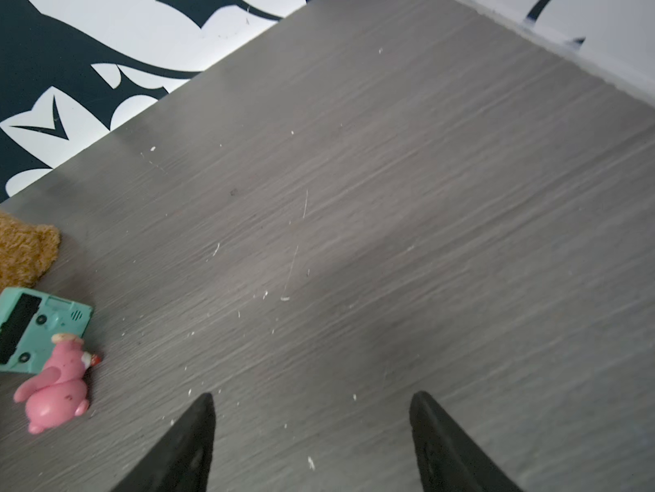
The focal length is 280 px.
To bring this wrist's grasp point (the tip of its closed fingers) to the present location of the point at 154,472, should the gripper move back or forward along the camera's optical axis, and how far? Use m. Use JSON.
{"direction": "back", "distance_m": 0.037}

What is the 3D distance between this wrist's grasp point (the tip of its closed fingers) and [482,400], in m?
0.110

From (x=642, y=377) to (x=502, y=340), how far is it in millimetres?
57

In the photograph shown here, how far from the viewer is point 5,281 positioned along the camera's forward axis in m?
0.277

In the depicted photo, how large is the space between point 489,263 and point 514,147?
93mm

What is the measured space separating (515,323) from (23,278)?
46.6 centimetres

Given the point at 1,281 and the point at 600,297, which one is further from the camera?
the point at 1,281

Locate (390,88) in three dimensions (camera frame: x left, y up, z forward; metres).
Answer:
(-0.062, 0.149, 0.284)

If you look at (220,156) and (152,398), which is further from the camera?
(220,156)

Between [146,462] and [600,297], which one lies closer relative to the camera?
[146,462]

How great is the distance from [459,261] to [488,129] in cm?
11.3

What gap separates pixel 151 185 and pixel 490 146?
361mm

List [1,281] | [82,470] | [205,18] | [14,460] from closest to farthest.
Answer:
1. [82,470]
2. [14,460]
3. [1,281]
4. [205,18]

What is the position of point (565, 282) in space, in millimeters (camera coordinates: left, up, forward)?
(-138, -20, 167)

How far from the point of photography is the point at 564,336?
0.512 ft

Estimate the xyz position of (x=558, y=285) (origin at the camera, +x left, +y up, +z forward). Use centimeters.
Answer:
(-13.5, -2.2, 16.8)

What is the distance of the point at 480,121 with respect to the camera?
23.5 cm

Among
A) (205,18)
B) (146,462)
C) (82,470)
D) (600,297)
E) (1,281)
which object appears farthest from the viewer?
(205,18)

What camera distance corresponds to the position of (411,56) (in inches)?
11.63

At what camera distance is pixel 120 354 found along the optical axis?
23.3 centimetres

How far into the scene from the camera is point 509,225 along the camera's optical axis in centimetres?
19.1

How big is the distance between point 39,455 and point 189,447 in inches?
10.88

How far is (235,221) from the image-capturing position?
0.865ft

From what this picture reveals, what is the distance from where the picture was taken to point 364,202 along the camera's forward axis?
231 mm

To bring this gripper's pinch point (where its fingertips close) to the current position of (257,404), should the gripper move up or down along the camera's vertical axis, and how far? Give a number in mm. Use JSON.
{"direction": "down", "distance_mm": 49}

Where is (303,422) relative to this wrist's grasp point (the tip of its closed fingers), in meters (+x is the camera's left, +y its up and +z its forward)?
(0.010, -0.052, 0.078)

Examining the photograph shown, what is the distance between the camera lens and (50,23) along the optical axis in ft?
1.138
